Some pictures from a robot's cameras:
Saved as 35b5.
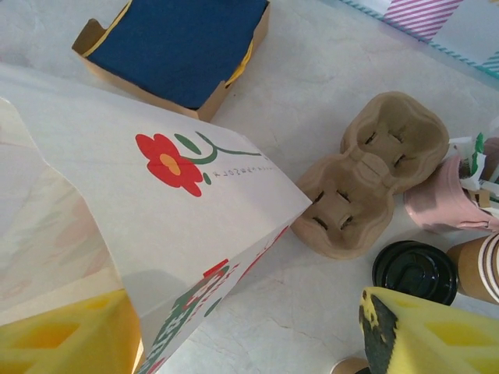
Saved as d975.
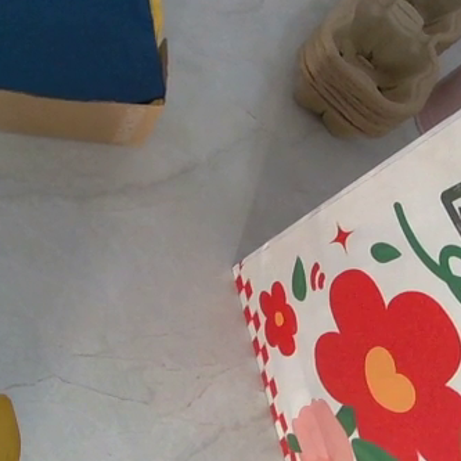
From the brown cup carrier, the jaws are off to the left as seen in the photo.
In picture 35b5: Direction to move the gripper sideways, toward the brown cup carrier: right.
